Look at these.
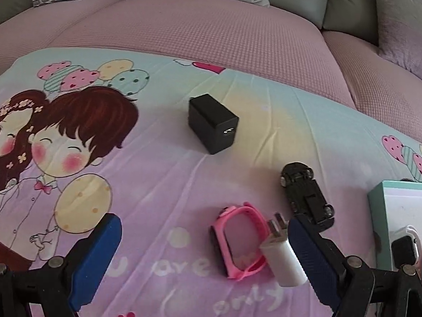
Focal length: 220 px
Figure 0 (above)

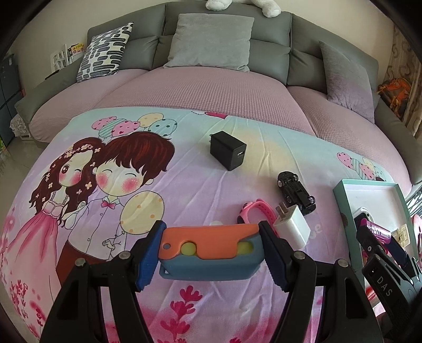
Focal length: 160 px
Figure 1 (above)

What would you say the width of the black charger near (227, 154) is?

6.0 centimetres

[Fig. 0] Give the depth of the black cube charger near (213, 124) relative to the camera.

20.6 centimetres

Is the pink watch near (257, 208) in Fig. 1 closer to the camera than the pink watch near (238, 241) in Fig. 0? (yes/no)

no

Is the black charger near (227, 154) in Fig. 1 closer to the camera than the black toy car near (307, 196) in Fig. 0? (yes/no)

no

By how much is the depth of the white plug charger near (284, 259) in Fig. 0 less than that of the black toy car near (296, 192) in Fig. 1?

6.0 centimetres

